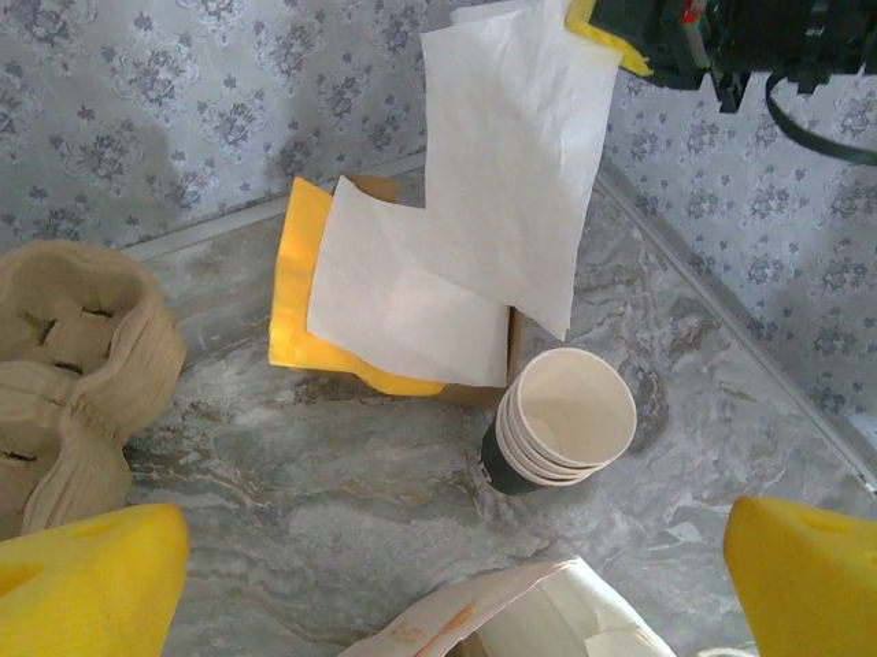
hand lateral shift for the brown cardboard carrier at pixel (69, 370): 0.260 m to the left
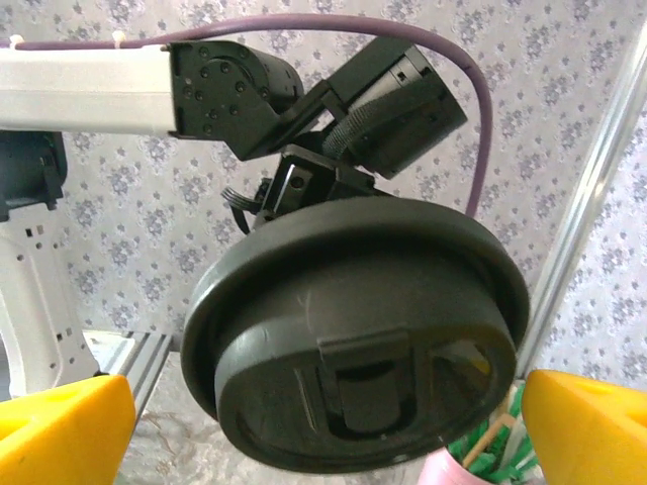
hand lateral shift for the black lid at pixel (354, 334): 0.004 m to the right
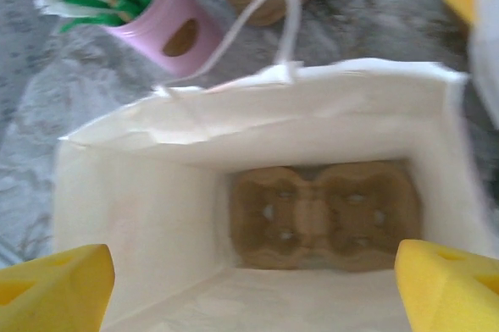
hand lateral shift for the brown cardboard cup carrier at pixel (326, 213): 0.079 m to the right
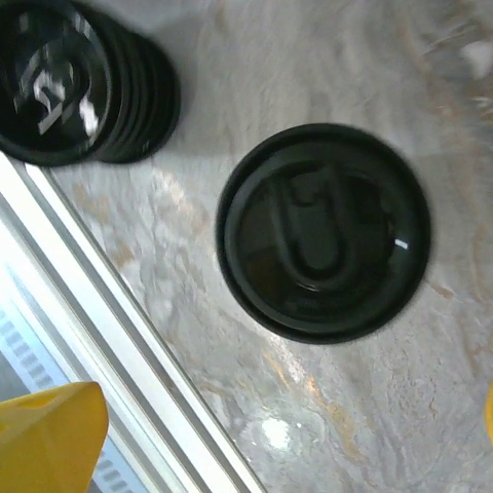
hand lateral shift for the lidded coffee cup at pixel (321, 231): 0.010 m to the right
